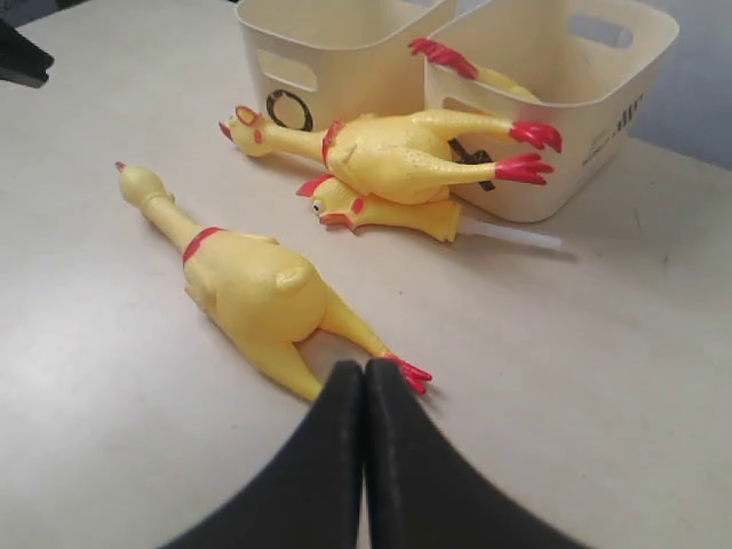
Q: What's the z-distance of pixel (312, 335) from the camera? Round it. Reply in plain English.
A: Pixel (312, 335) lies at roughly 47 centimeters from the camera.
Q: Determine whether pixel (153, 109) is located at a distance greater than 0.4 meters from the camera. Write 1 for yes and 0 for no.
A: 1
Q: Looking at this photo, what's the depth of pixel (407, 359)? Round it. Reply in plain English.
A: Pixel (407, 359) has a depth from the camera of 45 centimeters.
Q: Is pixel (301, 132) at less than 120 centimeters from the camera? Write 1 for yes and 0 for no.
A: 1
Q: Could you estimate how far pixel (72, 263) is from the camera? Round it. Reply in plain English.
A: From where the picture was taken, pixel (72, 263) is about 53 centimeters away.
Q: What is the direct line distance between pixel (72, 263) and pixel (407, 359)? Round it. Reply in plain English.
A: The straight-line distance between pixel (72, 263) and pixel (407, 359) is 33 centimeters.
